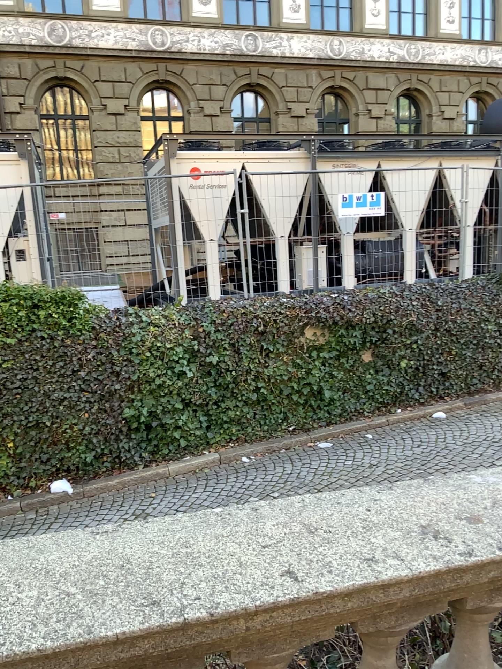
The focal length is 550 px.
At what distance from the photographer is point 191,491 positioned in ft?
4.22

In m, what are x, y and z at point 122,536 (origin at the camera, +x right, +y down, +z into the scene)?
(-0.24, 0.40, 1.05)

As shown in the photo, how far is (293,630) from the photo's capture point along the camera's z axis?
101cm

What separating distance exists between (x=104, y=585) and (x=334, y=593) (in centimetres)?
39

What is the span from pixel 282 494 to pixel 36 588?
0.55m

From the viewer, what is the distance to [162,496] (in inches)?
49.6

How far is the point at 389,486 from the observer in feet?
4.16

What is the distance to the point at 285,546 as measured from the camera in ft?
3.35

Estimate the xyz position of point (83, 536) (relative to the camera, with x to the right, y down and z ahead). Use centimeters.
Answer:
(-32, 40, 105)

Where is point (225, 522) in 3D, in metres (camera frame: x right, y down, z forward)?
(-0.05, 0.39, 1.10)

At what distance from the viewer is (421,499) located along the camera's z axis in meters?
1.20

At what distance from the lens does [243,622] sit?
922mm

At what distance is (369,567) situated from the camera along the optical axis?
3.19 ft

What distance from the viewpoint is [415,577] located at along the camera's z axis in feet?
3.25
